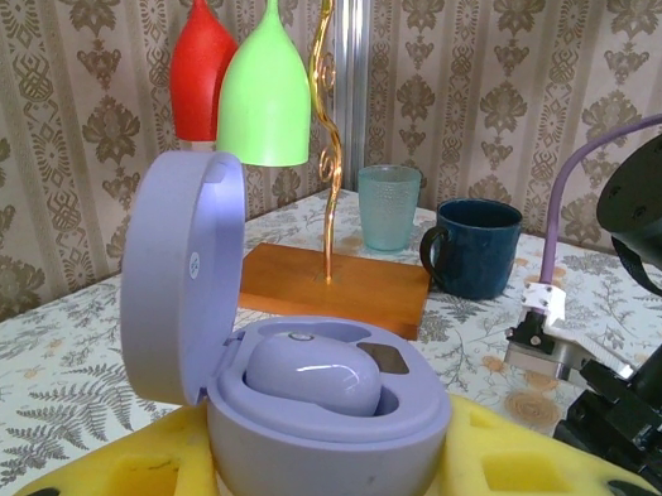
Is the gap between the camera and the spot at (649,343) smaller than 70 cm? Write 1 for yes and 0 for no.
1
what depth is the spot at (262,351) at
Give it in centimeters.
7.7 cm
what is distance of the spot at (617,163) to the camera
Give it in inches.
25.5 in
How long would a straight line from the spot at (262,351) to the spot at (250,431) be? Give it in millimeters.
15 mm
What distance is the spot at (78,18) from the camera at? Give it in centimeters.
47.8 cm
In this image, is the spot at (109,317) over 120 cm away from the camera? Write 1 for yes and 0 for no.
0
